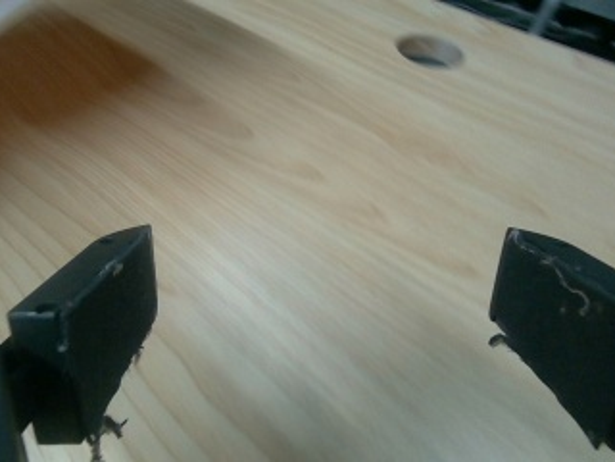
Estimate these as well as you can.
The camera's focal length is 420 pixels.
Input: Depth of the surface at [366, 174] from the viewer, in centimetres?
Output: 22.2 centimetres
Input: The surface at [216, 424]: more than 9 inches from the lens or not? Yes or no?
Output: No
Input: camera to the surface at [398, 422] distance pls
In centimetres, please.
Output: 14.5 centimetres
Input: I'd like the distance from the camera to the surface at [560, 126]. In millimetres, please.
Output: 267 millimetres
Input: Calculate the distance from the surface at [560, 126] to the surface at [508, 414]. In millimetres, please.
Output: 194 millimetres
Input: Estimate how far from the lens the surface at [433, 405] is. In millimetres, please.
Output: 150 millimetres
